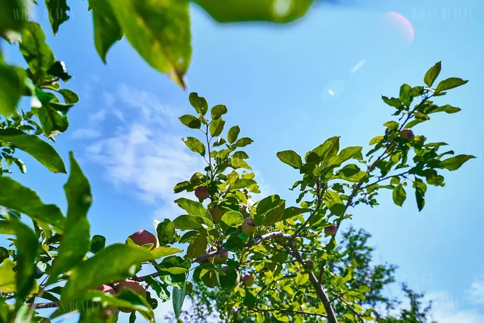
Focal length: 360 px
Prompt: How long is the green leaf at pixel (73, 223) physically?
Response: I'd put the green leaf at pixel (73, 223) at 92 millimeters.

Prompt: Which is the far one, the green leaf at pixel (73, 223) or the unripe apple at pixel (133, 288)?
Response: I think the unripe apple.

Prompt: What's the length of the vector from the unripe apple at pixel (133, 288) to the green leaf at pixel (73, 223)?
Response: 335 millimeters

